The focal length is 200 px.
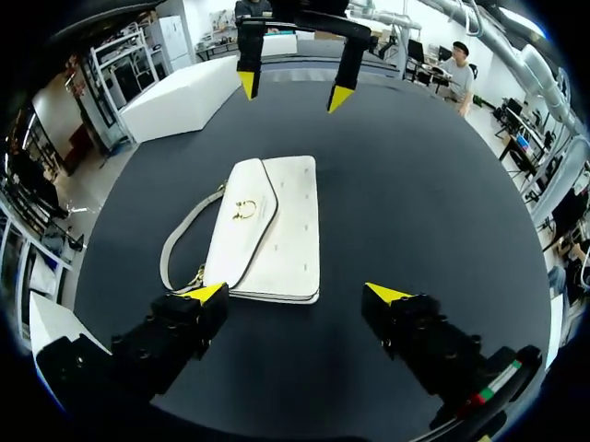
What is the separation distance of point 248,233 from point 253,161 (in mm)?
130

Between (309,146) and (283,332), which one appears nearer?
(283,332)

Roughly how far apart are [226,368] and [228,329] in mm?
57

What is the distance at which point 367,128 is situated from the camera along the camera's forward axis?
44.2 centimetres

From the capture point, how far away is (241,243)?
0.717 ft

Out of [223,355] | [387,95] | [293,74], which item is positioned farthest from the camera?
[293,74]

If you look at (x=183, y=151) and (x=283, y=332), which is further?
(x=183, y=151)

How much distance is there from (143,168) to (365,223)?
56.8 cm

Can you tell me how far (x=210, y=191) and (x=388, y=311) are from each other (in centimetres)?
34.7

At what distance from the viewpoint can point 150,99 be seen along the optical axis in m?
0.362

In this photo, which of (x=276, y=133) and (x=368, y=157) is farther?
(x=276, y=133)

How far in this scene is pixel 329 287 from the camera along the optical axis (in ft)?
0.802

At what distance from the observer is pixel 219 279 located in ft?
0.657

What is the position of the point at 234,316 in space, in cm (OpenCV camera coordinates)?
(-7.9, 12.7, 22.5)

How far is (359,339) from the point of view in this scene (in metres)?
0.204

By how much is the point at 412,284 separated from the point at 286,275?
0.189 meters

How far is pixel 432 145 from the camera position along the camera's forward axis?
1.363 ft

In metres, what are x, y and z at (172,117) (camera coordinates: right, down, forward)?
(-0.350, -0.293, 0.423)

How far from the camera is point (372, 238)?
28.1 cm

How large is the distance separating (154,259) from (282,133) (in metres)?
0.384

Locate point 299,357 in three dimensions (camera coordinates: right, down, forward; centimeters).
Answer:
(0.5, 16.9, 19.6)

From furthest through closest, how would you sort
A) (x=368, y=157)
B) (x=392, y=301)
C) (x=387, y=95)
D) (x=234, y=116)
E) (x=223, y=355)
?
(x=387, y=95) → (x=234, y=116) → (x=368, y=157) → (x=223, y=355) → (x=392, y=301)

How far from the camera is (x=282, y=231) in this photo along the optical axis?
227mm
